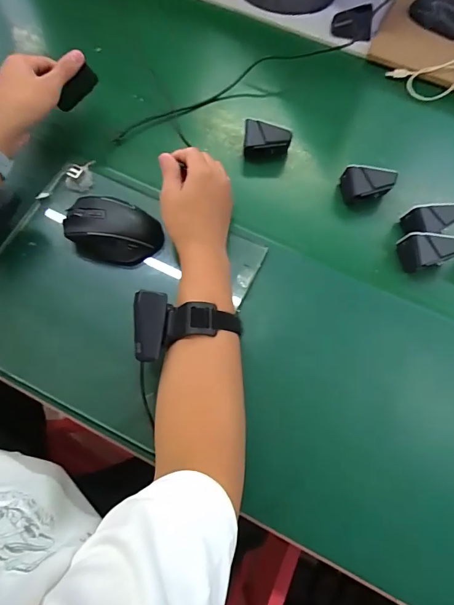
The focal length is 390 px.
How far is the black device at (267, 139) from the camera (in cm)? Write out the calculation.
Edge pixels: (243, 139), (291, 139)
Real size ≈ 6.8 cm
Size in the image = 291 − 243 = 48 px
Depth = focal length × real size ÷ size in the image = 390 × 6.8 ÷ 48 = 55.2 cm
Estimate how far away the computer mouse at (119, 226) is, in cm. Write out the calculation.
Edge pixels: (66, 212), (162, 247)
Real size ≈ 12.7 cm
Size in the image = √((162 − 66)² + (247 − 212)²) = 102 px
Depth = focal length × real size ÷ size in the image = 390 × 12.7 ÷ 102 = 48.6 cm
